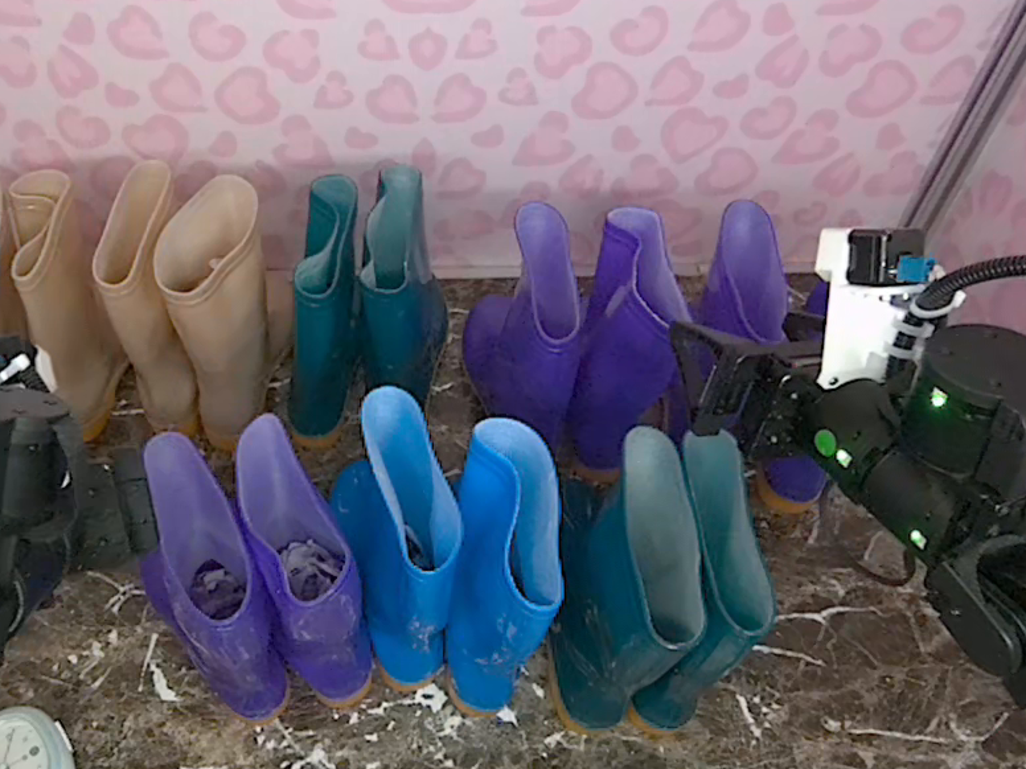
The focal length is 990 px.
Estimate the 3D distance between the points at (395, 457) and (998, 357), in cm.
45.5
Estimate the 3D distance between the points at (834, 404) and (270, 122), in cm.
72.3
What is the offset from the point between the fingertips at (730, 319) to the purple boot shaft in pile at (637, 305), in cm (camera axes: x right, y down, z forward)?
-1.4, -1.9, 17.9
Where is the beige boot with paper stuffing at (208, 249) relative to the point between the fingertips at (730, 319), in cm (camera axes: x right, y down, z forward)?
-39.6, -7.8, 27.9
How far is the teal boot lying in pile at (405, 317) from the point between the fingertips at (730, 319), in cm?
29.8
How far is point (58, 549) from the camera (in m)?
0.546
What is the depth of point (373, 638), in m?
0.870
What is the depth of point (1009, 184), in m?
1.063
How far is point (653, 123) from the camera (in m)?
1.113
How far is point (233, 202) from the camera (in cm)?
96.5
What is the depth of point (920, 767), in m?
0.854
